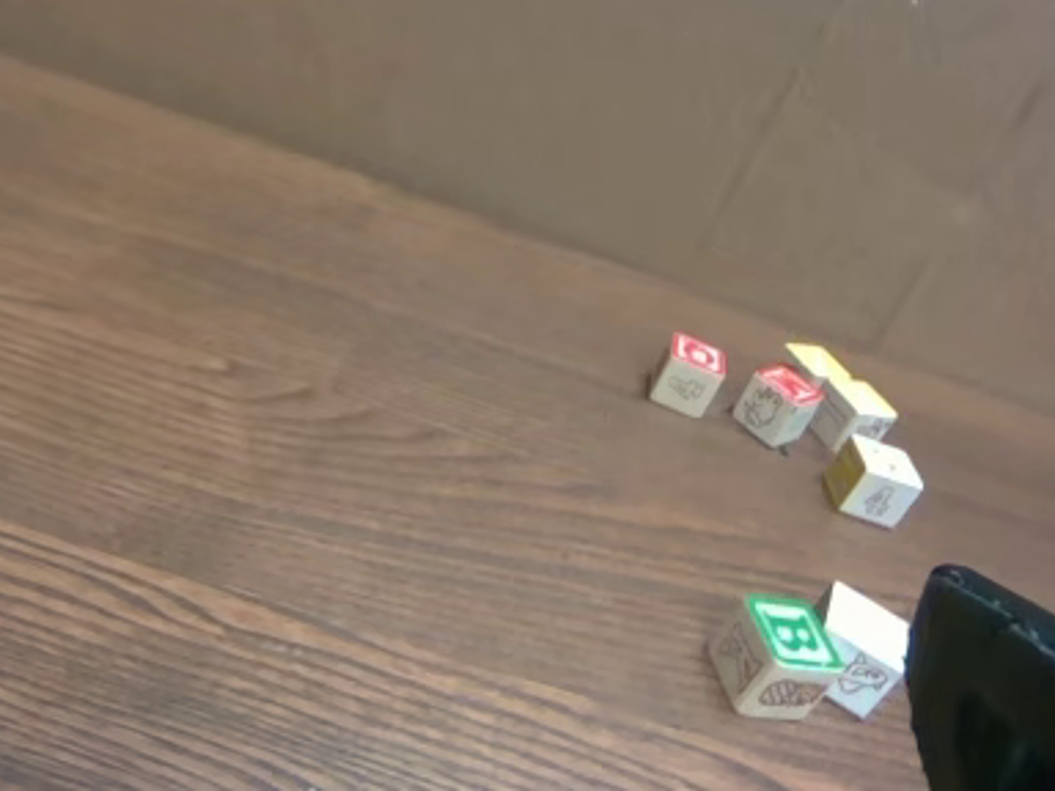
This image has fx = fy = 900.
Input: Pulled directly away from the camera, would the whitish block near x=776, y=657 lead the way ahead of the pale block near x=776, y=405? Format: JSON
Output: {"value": "no"}
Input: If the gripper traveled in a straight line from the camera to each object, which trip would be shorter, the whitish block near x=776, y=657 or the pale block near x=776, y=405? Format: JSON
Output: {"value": "the whitish block"}
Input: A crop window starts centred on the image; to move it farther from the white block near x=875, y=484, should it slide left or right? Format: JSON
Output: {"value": "left"}
